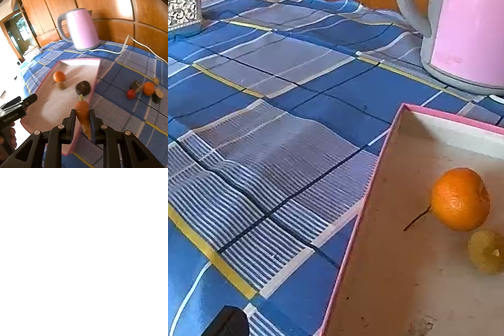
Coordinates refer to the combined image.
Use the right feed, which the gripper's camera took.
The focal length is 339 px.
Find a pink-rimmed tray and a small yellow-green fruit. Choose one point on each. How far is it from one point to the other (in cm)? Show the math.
Pink-rimmed tray: pixel (368, 210), depth ≈ 20.3 cm
Small yellow-green fruit: pixel (489, 251), depth ≈ 19.2 cm
Offset in the image plane ≈ 7.6 cm
Depth offset = 20.3 - 19.2 = 1.1 cm
Distance = √(offset in the image plane² + depth offset²) = √(7.6² + 1.1²) = 7.7 cm
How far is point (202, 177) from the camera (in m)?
0.231
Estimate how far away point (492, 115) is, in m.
0.353
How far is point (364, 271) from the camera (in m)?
0.195
